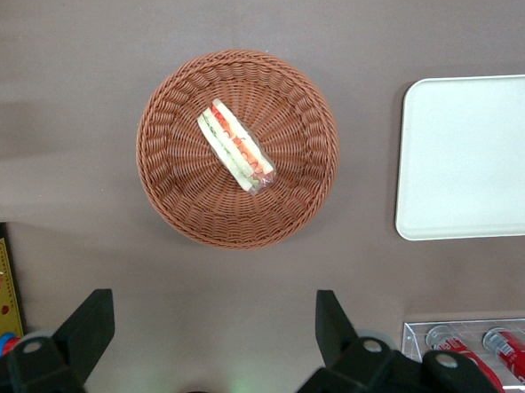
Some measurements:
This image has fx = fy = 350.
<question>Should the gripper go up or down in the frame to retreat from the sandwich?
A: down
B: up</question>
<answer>A: down</answer>
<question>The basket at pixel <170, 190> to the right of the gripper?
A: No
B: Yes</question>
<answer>A: No</answer>
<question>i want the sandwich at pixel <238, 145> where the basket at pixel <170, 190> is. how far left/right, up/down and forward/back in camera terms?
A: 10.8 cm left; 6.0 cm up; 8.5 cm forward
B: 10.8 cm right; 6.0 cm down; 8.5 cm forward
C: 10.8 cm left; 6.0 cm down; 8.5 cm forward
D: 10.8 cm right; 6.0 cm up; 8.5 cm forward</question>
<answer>C: 10.8 cm left; 6.0 cm down; 8.5 cm forward</answer>
